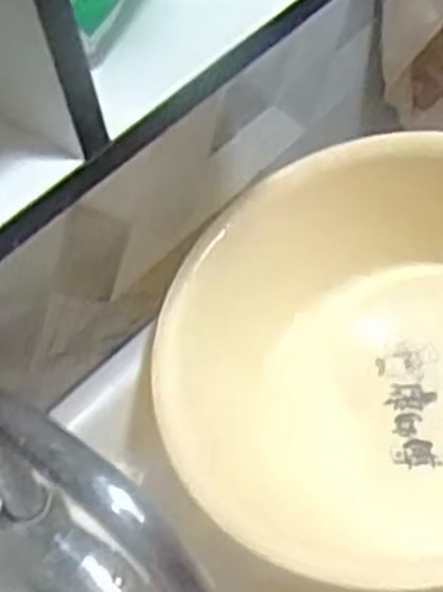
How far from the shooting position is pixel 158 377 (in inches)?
24.11

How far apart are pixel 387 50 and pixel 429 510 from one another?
349 millimetres

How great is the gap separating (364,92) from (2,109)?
0.424 meters

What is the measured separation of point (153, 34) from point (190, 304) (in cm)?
21.1

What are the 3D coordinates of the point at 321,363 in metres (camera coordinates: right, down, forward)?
(0.073, 0.049, 0.667)

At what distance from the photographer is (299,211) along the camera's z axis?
2.143ft

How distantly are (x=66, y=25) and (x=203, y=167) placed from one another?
11.92 inches

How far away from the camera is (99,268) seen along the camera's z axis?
0.619m

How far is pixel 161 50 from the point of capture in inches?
19.57

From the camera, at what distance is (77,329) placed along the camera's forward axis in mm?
624

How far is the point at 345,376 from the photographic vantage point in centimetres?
66.5

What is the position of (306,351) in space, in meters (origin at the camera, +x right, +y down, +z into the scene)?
(0.063, 0.041, 0.669)

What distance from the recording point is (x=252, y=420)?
639 mm

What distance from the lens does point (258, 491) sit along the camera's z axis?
580mm

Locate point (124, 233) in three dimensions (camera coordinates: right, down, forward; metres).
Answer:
(-0.065, -0.041, 0.621)

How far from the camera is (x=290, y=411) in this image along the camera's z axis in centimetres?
64.8
